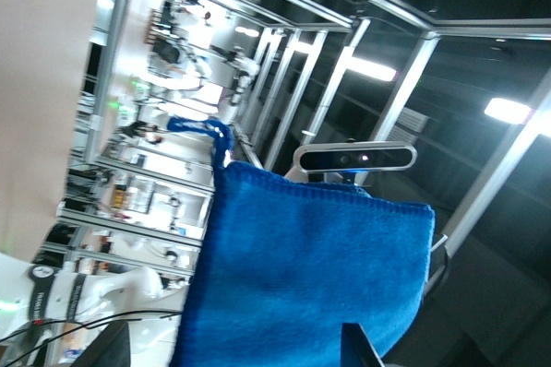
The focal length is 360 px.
how much to move the arm left or right and up or down so it lines up with the towel @ (302, 289)
A. 1.2 inches left and 1.1 inches up
B. 1.2 inches right and 1.1 inches down
C. 1.2 inches left and 1.1 inches down
D. 1.2 inches right and 1.1 inches up
D. 1.2 inches right and 1.1 inches up
